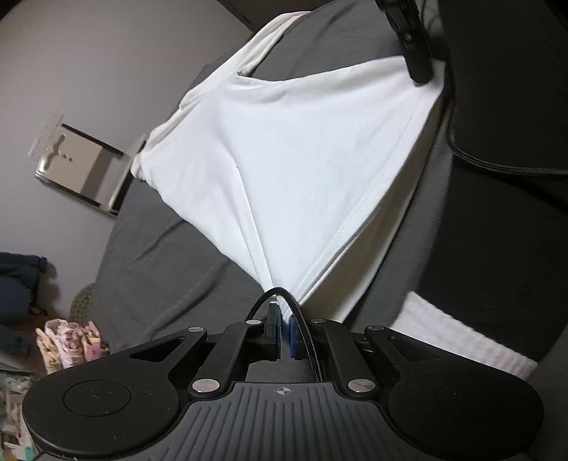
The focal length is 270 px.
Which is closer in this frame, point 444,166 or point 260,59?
point 444,166

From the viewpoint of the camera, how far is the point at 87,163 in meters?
1.199

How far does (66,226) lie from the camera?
1.226m

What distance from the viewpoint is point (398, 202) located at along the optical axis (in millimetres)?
175

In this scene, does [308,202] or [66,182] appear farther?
[66,182]

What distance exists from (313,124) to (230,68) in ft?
1.056

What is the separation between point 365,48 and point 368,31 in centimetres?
4.7

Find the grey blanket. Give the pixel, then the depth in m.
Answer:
(159, 255), 0.394 m

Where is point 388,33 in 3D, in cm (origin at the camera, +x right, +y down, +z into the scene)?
(14.1, -28.3, 24.3)

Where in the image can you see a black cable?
(302,329)

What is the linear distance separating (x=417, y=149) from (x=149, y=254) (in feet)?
1.383

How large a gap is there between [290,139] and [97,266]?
5.451ft

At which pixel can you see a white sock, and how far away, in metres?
(461,344), 0.128 metres

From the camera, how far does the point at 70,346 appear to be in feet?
1.156

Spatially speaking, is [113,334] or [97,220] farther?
[97,220]

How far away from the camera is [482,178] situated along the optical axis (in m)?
0.140

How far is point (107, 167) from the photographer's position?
4.316 feet

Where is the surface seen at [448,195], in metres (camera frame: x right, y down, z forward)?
(0.117, -0.037, 0.158)

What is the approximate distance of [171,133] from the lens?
0.481 metres

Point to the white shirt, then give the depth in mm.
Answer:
[302,149], 249 mm

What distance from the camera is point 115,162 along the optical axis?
134.7cm
